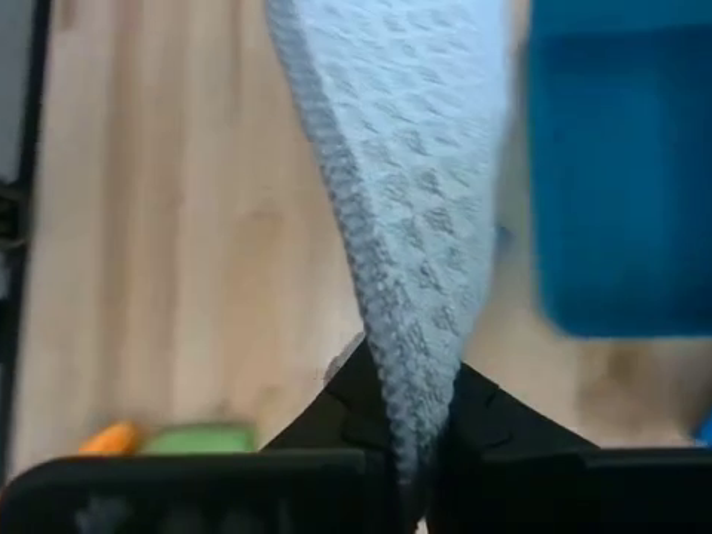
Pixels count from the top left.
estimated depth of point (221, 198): 403 mm
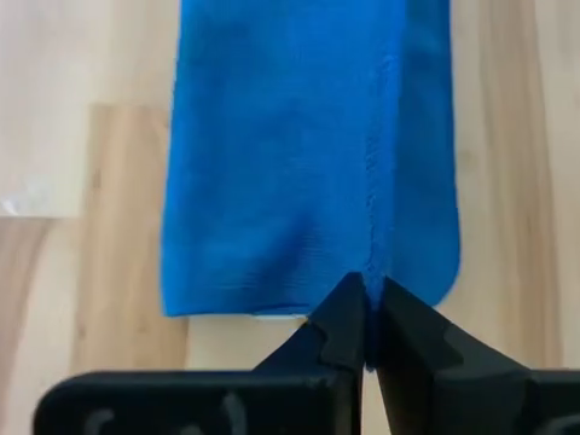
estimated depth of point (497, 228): 172 mm
